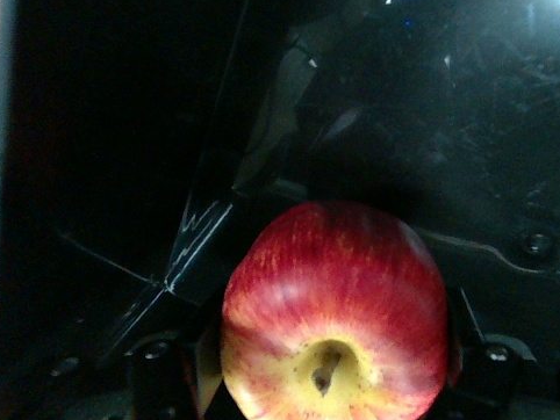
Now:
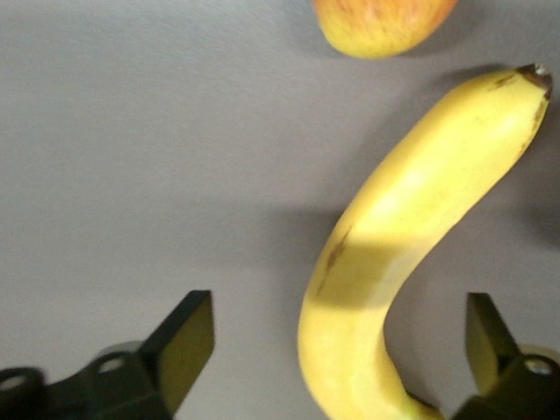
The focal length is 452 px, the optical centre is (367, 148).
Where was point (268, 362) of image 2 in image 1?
out of view
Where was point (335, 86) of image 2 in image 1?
out of view
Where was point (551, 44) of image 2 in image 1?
out of view
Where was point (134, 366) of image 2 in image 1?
on the gripper
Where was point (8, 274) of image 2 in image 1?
out of view
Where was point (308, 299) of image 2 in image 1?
out of view
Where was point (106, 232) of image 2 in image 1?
out of view
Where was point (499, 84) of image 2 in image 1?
out of view
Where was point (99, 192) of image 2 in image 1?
out of view
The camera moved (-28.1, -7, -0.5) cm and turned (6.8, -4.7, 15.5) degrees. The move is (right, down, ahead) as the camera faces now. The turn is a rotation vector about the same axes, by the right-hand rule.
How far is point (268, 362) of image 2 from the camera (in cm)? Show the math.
Match in image 1: out of view, so can't triangulate
Depth ≈ 24.2 cm
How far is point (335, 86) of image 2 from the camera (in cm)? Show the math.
Match in image 1: out of view, so can't triangulate
Depth ≈ 19.5 cm
